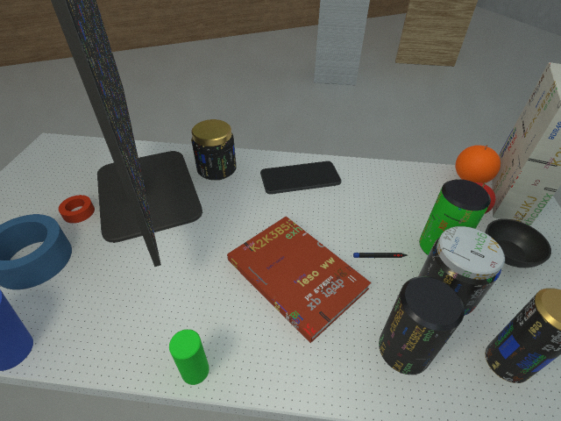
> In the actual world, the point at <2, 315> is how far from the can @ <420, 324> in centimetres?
Just about 45.4 centimetres.
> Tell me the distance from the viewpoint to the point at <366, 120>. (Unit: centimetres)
Depth: 217.4 centimetres.
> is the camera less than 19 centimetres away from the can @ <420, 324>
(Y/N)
N
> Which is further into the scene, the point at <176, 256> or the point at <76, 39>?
That's the point at <176, 256>.
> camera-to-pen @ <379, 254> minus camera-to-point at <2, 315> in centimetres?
The pen @ <379, 254> is 17.1 centimetres farther back.
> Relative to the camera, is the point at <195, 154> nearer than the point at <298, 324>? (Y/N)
N
